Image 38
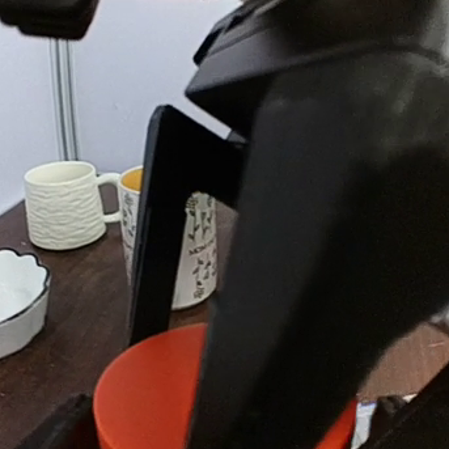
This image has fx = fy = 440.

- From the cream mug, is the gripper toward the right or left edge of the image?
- Right
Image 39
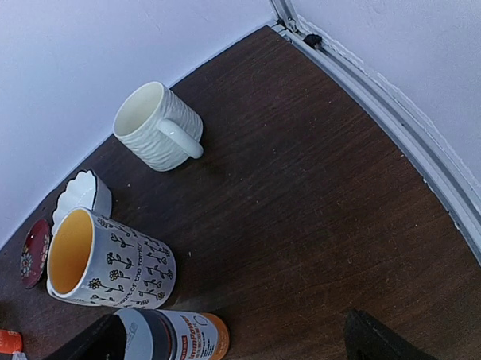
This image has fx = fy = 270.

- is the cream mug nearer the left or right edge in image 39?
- Left
